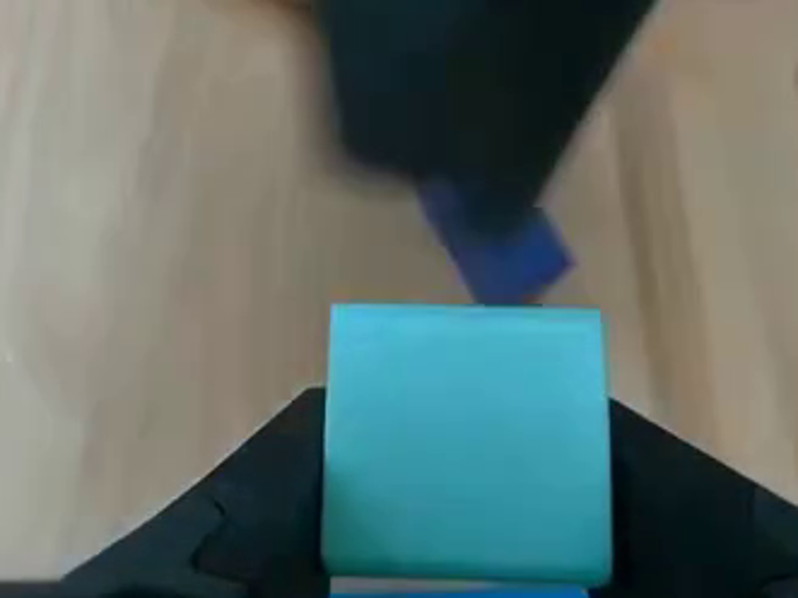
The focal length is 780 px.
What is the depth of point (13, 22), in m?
0.197
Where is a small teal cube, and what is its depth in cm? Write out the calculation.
Pixel: (468, 389)
Edges: (327, 437), (609, 448)
Apparent size = √((609 - 327)² + (448 - 437)²) = 282 px
Actual size ≈ 3.0 cm
Depth = focal length × actual size / apparent size = 780 × 3.0 / 282 = 8.3 cm
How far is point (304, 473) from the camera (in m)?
0.080
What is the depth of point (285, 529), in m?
0.069
